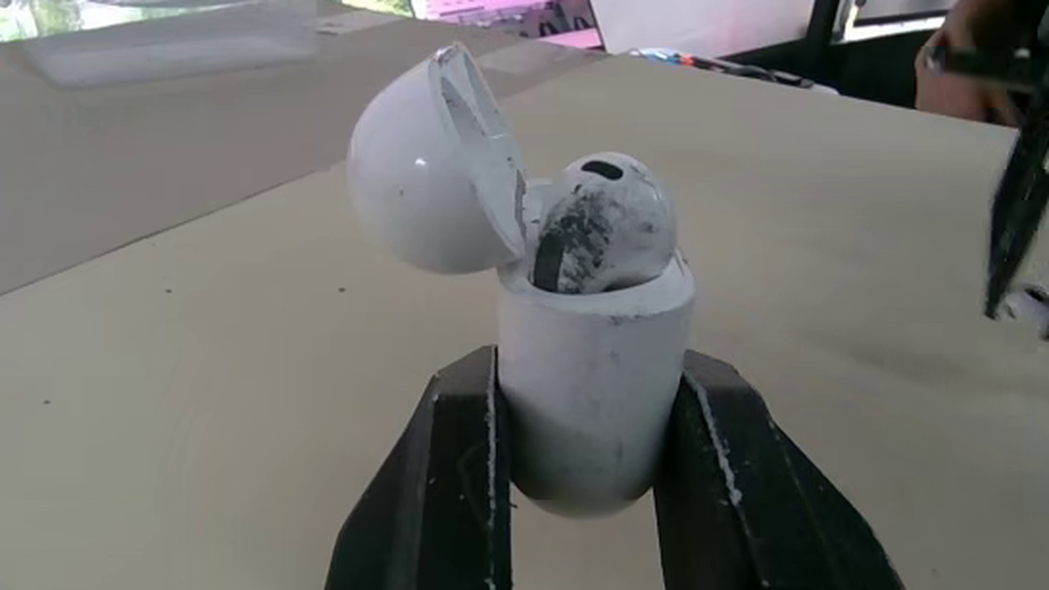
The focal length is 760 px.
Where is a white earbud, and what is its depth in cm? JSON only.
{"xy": [611, 231], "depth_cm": 7.2}
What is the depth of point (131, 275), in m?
0.280
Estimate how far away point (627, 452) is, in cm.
7.9
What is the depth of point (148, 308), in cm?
26.1
